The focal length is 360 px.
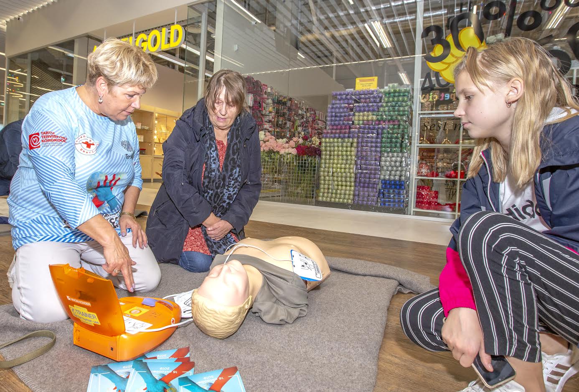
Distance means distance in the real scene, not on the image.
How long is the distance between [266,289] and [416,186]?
15.6ft

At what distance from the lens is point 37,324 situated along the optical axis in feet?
4.65

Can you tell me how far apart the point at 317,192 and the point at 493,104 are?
5.44m

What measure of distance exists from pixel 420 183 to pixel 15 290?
5380 millimetres

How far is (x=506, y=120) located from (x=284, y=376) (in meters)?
1.08

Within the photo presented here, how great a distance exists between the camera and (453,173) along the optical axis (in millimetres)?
5469

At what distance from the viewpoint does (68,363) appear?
1191 mm

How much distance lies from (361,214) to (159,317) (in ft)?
15.7

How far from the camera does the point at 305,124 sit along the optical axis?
7.17 m

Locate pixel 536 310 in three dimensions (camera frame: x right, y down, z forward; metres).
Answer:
(0.64, 0.30, 0.94)

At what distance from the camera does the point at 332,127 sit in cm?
630

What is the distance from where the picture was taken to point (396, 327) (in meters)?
1.62

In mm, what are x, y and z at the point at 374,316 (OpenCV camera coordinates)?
(385, 546, 1637)

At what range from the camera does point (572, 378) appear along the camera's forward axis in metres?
1.25

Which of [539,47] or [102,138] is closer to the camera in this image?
[539,47]

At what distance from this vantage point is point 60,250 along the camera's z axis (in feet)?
5.19

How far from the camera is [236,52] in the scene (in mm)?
7281

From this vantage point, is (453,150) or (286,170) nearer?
(453,150)

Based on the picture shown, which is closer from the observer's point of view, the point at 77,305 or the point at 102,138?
the point at 77,305

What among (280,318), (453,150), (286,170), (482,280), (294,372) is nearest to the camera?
(482,280)

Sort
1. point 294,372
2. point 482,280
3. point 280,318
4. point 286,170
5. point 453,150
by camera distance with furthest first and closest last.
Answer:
point 286,170 → point 453,150 → point 280,318 → point 294,372 → point 482,280

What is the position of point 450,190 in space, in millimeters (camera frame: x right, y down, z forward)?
(2474, -90, 5570)

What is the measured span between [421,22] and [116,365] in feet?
20.9
